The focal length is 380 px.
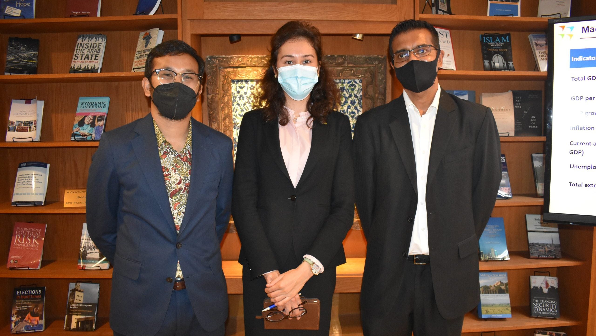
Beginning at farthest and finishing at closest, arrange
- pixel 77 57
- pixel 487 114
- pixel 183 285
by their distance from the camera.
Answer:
pixel 77 57 > pixel 487 114 > pixel 183 285

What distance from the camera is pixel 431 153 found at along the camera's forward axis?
5.76ft

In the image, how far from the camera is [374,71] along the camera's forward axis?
3.01 m

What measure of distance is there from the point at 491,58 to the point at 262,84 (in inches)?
81.5

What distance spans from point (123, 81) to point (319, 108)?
1.89m

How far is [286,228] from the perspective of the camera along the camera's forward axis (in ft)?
5.69

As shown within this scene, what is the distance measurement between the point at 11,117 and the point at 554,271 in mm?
4505

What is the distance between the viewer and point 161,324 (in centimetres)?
154

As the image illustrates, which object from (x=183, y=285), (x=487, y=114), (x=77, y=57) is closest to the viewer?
(x=183, y=285)

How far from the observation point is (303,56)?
1820 millimetres

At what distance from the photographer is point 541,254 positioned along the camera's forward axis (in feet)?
9.78

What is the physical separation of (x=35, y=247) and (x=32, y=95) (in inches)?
47.0

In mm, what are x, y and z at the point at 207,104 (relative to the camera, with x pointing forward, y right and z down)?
(2984, -699, -494)

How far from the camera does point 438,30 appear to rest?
2.91 metres

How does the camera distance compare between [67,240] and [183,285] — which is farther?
[67,240]

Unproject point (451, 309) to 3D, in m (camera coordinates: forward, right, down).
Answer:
(1.73, 0.69, 0.64)

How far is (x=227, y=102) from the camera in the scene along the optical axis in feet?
9.80

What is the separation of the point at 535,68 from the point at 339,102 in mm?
2123

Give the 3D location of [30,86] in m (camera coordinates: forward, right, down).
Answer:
(3.06, -2.13, -0.65)

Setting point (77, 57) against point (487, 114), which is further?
point (77, 57)

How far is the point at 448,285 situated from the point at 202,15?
2.28m

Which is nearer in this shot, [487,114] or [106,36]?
[487,114]

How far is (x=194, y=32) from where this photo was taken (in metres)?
2.71
